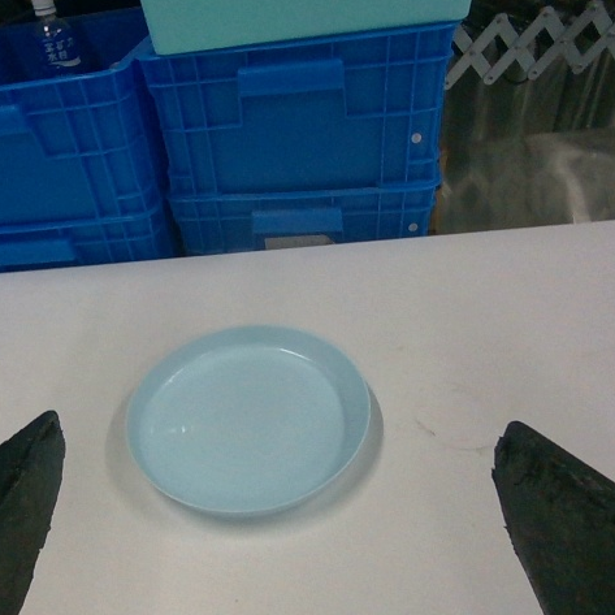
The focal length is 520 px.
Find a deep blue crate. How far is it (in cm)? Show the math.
Pixel: (330, 111)
Endpoints: (161, 123), (442, 102)
Size in the image = sqrt((442 - 161)^2 + (123 - 102)^2) = 282 px
Physical size ≈ 29.4 cm
Depth = focal length * physical size / size in the image = 520 * 29.4 / 282 = 54.2 cm
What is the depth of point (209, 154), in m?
0.578
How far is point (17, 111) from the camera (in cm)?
51.4
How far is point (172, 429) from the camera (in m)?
0.402
